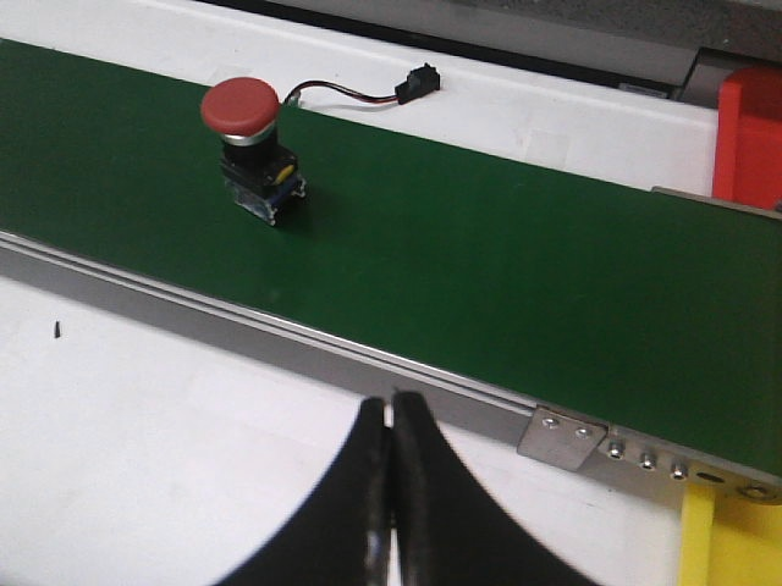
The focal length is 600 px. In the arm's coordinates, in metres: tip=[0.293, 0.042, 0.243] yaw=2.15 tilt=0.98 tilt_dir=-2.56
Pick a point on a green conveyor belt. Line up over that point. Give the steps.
Green conveyor belt: at (617, 304)
Going straight down, the gripper lands at: (407, 584)
Offset right in the image ≈ 0.113 m
Offset up in the image ≈ 0.128 m
Image right, in the arm's axes = (cos(yaw), sin(yaw)) = (cos(2.15), sin(2.15)) = (-0.547, 0.837)
Image up, in the arm's axes = (-sin(yaw), cos(yaw)) = (-0.837, -0.547)
Move = offset right × image right + offset up × image up = 0.113 × (-0.547, 0.837) + 0.128 × (-0.837, -0.547) = (-0.169, 0.025) m
Goal = tip + move = (0.293, 0.042) + (-0.169, 0.025) = (0.124, 0.067) m
Distance to move = √((-0.169)² + 0.025²) = 0.171 m
Already lined up (within 0.02 m)? 0.171 ≥ 0.02, so no
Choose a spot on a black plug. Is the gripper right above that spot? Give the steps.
Black plug: at (422, 82)
Going straight down, the gripper lands at: (407, 584)
Offset right in the image ≈ 0.024 m
Offset up in the image ≈ 0.377 m
Image right, in the arm's axes = (cos(yaw), sin(yaw)) = (cos(2.15), sin(2.15)) = (-0.547, 0.837)
Image up, in the arm's axes = (-sin(yaw), cos(yaw)) = (-0.837, -0.547)
Move = offset right × image right + offset up × image up = 0.024 × (-0.547, 0.837) + 0.377 × (-0.837, -0.547) = (-0.329, -0.186) m
Goal = tip + move = (0.293, 0.042) + (-0.329, -0.186) = (-0.036, -0.144) m
Distance to move = √((-0.329)² + (-0.186)²) = 0.378 m
Lined up (within 0.02 m)? 0.378 ≥ 0.02, so no
